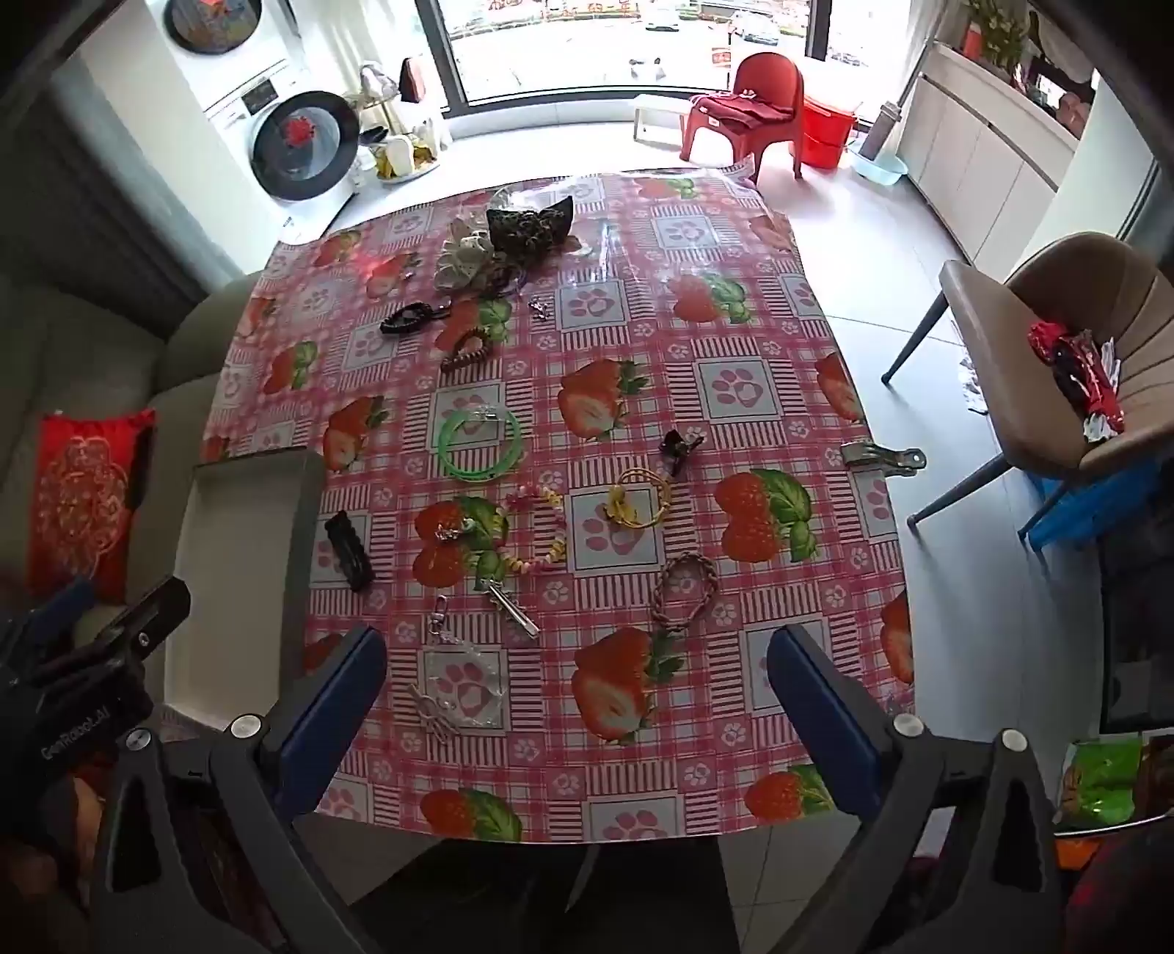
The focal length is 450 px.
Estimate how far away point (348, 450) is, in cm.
41.7
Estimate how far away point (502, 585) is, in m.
0.35
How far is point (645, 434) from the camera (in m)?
0.38
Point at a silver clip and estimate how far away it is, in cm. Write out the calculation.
Pixel: (495, 591)
Opposite edges: (485, 583), (538, 634)
Apparent size = √((538 - 485)² + (634 - 583)²) = 74 px
Physical size ≈ 5.8 cm
Depth = focal length × physical size / apparent size = 450 × 5.8 / 74 = 35.3 cm
